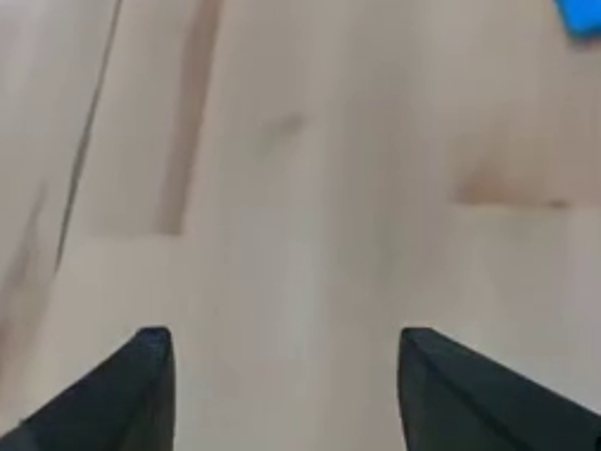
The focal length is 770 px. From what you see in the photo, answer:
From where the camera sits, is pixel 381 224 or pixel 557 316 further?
pixel 381 224

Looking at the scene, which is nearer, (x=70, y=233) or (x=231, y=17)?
(x=70, y=233)

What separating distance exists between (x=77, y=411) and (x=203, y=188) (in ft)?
0.631

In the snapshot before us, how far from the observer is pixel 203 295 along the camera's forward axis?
0.247 meters

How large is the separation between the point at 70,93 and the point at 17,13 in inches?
2.22

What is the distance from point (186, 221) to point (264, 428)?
7.5cm

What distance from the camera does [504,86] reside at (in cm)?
26.3

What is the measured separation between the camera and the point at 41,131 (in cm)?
28.8

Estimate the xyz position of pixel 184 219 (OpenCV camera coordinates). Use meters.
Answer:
(-0.040, -0.002, 0.261)

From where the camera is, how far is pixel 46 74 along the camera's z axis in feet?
0.985

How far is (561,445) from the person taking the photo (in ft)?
0.241

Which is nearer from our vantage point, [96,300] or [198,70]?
[96,300]

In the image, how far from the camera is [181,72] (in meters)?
0.289

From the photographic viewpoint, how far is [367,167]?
25.8 centimetres

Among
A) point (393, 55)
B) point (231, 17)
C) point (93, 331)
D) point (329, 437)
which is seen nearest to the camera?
point (329, 437)

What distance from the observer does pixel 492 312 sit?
230mm

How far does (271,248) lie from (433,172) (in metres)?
0.057

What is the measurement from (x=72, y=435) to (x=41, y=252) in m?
0.207

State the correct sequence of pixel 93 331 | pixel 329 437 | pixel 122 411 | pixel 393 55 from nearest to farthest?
pixel 122 411
pixel 329 437
pixel 93 331
pixel 393 55

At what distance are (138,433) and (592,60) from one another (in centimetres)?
22.9

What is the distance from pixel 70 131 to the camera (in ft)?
0.936

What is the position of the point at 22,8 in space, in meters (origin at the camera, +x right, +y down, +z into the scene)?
(-0.120, -0.093, 0.319)

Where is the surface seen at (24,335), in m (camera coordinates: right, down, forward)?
(-0.093, 0.037, 0.251)
